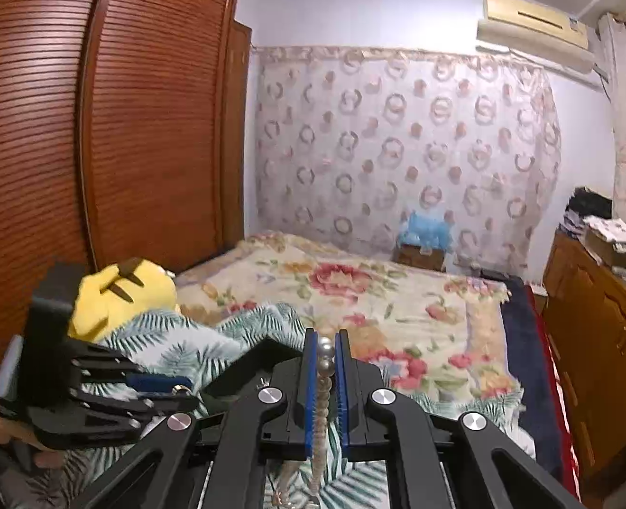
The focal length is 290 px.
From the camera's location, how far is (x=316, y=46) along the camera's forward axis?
1.841 m

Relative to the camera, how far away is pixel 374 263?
1410 mm

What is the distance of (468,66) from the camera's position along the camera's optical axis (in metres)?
1.494

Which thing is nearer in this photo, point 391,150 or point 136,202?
point 136,202

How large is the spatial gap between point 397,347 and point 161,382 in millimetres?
771

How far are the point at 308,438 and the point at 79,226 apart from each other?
42.57 inches

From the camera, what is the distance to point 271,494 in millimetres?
220

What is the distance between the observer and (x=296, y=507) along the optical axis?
20.7 centimetres

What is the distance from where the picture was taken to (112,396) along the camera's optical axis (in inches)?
12.07

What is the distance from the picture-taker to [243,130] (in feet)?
7.277

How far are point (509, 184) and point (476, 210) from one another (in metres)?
0.315

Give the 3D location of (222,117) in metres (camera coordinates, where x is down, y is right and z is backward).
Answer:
(-0.676, -0.450, -1.287)

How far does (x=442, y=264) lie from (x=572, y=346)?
44.14 inches

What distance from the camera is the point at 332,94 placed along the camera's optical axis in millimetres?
1935

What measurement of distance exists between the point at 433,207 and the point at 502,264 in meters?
0.668

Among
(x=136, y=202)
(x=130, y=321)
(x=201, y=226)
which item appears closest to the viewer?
(x=130, y=321)

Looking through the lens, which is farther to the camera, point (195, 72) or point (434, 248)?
point (434, 248)

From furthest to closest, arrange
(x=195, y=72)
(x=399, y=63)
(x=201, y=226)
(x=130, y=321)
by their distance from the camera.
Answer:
(x=399, y=63), (x=201, y=226), (x=195, y=72), (x=130, y=321)

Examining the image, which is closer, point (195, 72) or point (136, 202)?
point (136, 202)

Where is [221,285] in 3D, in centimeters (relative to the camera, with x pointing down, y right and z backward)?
(12.0, -36.1, -110.5)

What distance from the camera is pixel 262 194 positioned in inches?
95.63

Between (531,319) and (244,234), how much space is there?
227.6cm

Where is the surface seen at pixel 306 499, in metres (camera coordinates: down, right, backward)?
(0.244, -0.010, -0.216)
